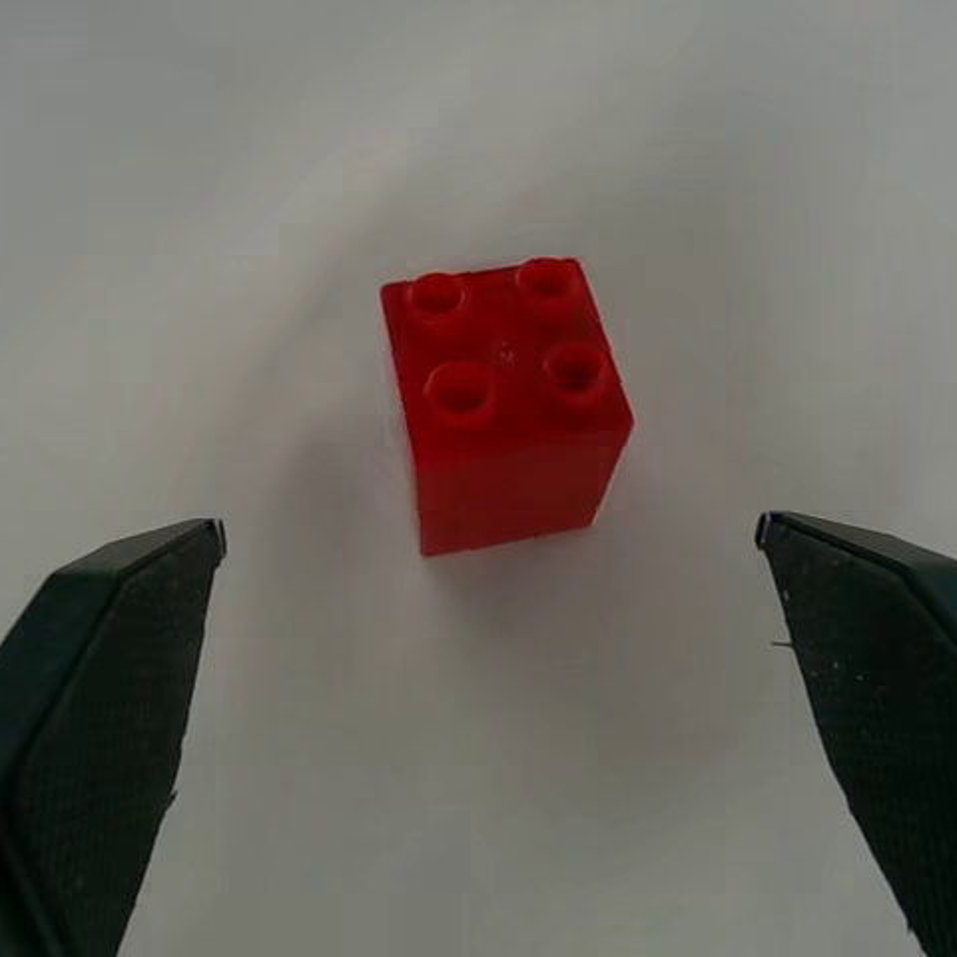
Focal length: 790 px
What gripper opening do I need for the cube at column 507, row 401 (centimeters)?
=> 3
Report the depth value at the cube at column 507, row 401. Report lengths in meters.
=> 0.11
